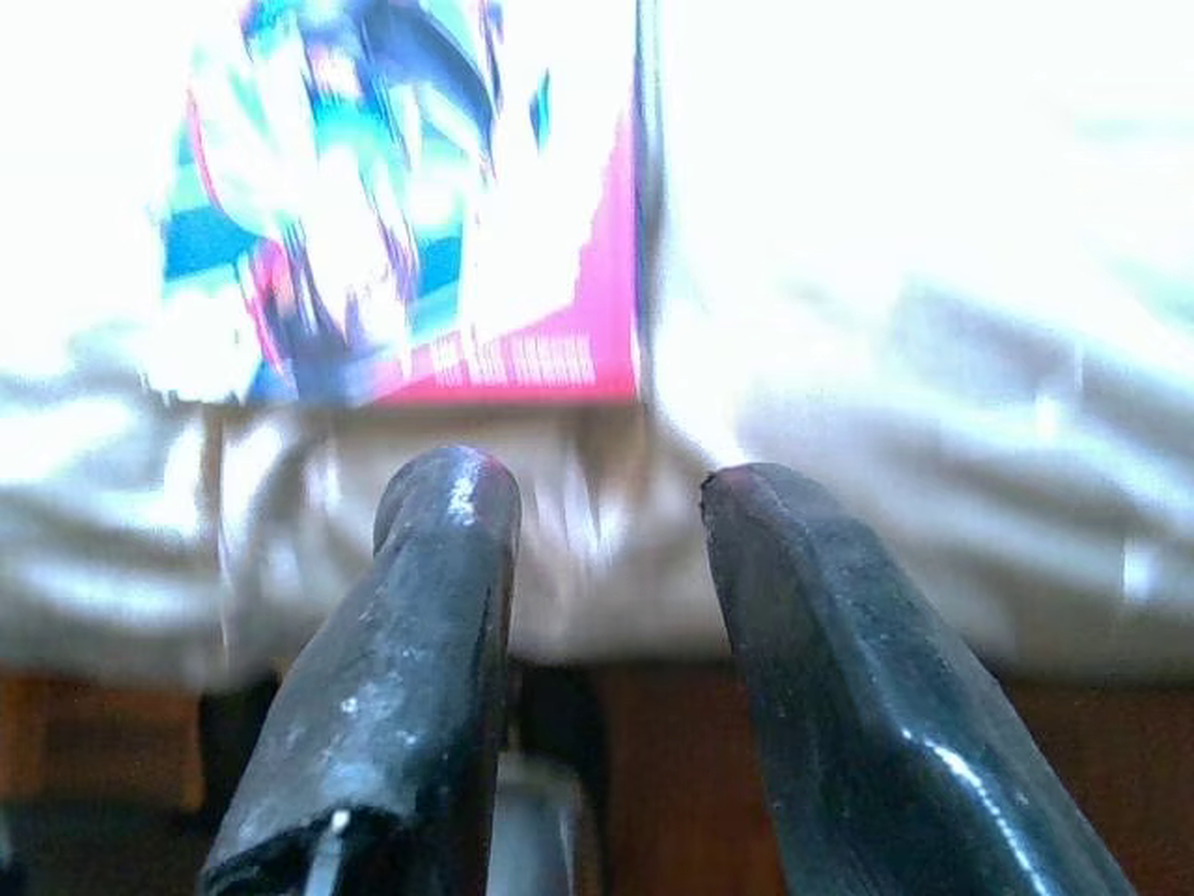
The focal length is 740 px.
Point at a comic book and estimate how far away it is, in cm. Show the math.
Pixel: (400, 215)
Edges: (163, 203), (635, 203)
Size in the image = 635 - 163 = 472 px
Actual size ≈ 15.9 cm
Distance from the camera = focal length * actual size / size in the image = 740 * 15.9 / 472 = 24.9 cm
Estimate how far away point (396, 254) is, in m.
0.234
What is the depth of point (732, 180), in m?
0.236
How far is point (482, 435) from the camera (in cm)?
23.7
